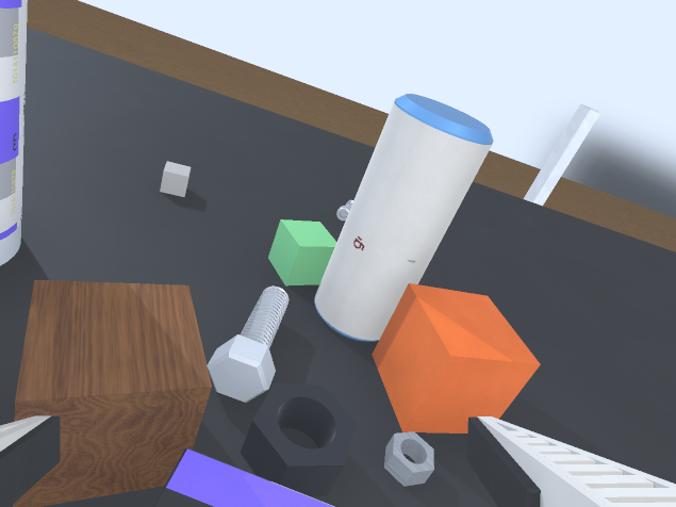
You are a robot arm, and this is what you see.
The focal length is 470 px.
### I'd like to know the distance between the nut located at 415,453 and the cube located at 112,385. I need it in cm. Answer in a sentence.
In the real scene, the nut located at 415,453 and the cube located at 112,385 are separated by 13.9 centimetres, point to point.

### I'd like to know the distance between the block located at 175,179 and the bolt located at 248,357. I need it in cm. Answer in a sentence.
In the real scene, the block located at 175,179 and the bolt located at 248,357 are separated by 18.7 centimetres, point to point.

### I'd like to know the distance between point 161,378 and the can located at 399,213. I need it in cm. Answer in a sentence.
In the real scene, point 161,378 and the can located at 399,213 are separated by 13.5 centimetres, point to point.

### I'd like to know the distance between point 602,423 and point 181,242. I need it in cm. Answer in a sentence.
In the real scene, point 602,423 and point 181,242 are separated by 28.6 centimetres, point to point.

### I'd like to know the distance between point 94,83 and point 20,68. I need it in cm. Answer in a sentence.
In the real scene, point 94,83 and point 20,68 are separated by 32.1 centimetres, point to point.

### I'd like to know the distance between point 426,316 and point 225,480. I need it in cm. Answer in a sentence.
In the real scene, point 426,316 and point 225,480 are separated by 12.1 centimetres, point to point.

